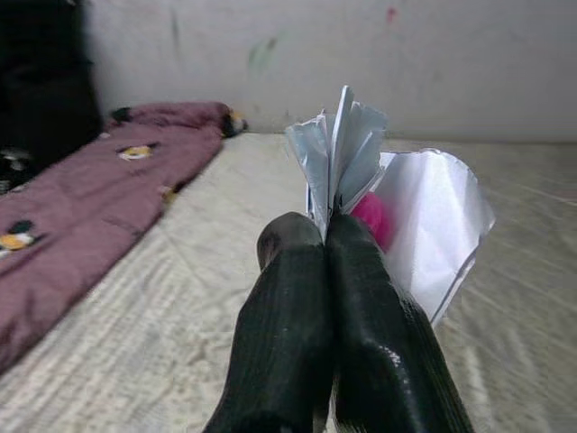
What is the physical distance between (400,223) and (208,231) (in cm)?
72.7

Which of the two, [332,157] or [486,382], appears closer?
[332,157]

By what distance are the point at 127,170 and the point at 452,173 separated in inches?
41.36

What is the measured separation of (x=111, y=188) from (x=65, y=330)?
17.63 inches

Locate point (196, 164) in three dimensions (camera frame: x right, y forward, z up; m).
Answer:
(-0.269, 1.060, 0.138)

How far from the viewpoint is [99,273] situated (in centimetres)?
69.1

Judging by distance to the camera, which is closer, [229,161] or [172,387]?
[172,387]

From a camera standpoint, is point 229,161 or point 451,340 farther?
point 229,161

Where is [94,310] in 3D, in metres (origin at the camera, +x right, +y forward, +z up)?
(-0.332, 0.621, -0.168)

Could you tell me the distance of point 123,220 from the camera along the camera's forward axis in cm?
81.7

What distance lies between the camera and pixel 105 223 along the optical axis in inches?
31.87

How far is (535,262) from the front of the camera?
0.677 metres

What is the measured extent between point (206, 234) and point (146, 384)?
354mm

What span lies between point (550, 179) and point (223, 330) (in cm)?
89.5

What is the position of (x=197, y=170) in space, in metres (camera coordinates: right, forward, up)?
(-0.262, 1.052, 0.119)

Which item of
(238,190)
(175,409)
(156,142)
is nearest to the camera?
(175,409)

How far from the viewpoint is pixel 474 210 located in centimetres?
10.0

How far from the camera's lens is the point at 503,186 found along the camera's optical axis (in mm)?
915

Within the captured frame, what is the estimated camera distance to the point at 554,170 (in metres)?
0.969

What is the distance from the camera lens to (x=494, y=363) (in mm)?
503

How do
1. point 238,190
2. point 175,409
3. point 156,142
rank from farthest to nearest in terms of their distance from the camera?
point 156,142, point 238,190, point 175,409

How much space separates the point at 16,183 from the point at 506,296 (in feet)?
4.918

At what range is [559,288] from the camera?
619mm
